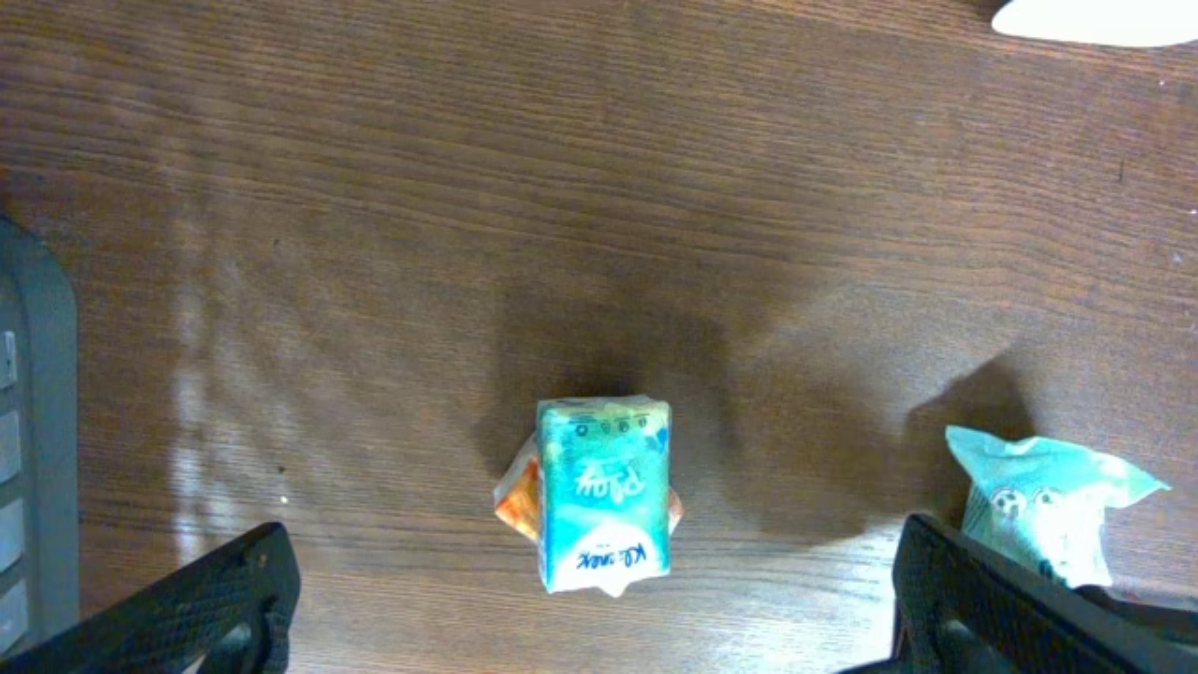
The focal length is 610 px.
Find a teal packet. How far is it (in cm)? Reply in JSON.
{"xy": [601, 433], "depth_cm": 23.7}
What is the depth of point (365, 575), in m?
0.301
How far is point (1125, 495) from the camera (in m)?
0.259
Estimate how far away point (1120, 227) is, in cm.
27.6
